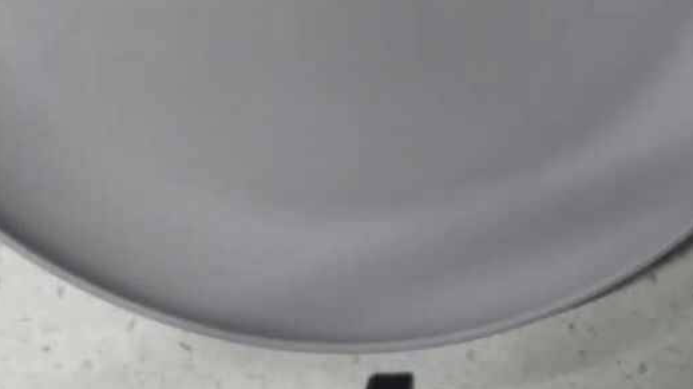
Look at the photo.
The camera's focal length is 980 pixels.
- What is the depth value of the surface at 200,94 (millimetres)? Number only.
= 254
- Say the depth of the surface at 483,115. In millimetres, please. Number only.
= 245
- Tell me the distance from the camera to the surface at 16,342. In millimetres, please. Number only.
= 279
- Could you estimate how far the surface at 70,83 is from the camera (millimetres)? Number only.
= 258
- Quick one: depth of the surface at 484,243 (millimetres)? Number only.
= 247
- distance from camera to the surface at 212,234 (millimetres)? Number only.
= 258
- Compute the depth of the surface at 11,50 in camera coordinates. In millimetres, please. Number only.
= 258
